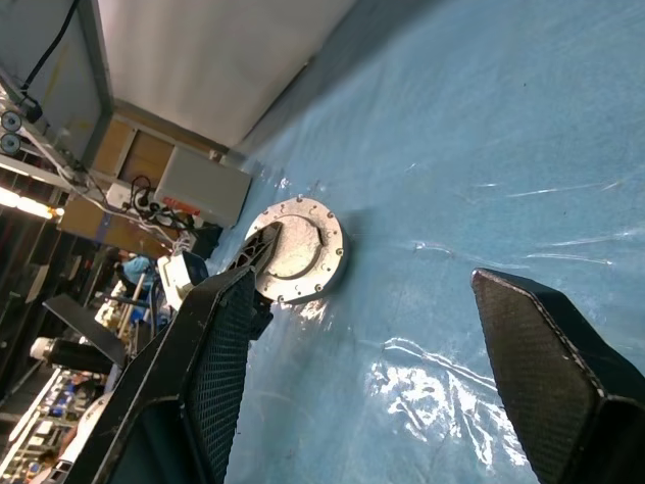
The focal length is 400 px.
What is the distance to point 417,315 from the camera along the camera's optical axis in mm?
245

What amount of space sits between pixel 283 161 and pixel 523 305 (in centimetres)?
62.4

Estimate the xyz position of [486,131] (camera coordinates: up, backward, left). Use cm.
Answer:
(6.8, -25.0, -10.1)

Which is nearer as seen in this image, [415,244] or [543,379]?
[543,379]

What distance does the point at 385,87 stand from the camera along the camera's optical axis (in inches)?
16.02

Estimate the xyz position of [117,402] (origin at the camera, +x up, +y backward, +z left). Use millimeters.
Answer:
(-24, -60, 31)

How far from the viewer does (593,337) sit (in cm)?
6.9

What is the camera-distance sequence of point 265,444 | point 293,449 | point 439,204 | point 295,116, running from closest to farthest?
point 439,204 → point 293,449 → point 265,444 → point 295,116

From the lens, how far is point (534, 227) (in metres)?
0.194

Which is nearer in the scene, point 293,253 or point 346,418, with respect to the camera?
point 346,418

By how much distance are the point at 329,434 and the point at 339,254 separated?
13.2 centimetres

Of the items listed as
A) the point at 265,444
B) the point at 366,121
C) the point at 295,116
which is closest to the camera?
the point at 265,444

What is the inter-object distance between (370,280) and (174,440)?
0.831ft

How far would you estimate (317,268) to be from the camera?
1.077 feet

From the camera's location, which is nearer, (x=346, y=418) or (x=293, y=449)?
(x=346, y=418)

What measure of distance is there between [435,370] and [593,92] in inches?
6.18

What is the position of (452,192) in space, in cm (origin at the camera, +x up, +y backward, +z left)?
(3.1, -25.9, -8.3)

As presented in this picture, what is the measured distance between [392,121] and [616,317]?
0.264 metres

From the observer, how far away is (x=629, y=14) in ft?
0.625

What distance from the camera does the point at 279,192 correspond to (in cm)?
63.6

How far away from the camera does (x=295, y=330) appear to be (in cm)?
39.1

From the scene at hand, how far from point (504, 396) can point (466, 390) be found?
116mm

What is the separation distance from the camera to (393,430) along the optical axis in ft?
0.740
